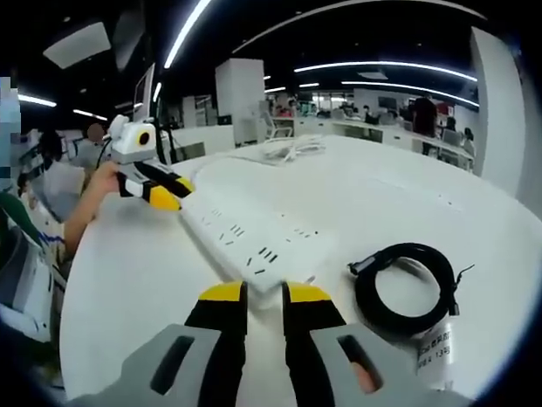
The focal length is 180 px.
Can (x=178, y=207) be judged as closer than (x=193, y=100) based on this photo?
Yes

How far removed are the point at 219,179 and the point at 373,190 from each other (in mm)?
320

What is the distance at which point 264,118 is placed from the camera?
3468 millimetres

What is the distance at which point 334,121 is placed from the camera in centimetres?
248.3

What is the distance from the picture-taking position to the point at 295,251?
143mm

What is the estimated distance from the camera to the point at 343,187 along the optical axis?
0.33 m

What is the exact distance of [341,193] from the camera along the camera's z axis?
0.30m

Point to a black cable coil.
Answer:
[407,286]

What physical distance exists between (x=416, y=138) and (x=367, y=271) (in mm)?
2382

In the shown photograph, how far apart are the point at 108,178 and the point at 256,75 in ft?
16.84

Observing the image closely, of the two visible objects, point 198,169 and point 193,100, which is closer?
point 198,169

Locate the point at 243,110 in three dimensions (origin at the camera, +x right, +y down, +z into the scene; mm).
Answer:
(-699, -2367, 4245)

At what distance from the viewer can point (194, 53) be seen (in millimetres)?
3099

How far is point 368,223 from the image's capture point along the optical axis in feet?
0.73

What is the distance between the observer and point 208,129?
1.96 meters

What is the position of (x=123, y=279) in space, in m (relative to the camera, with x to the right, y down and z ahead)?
(-0.161, 0.085, 0.142)

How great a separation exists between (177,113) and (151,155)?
17.248 ft

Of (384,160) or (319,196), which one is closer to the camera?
(319,196)
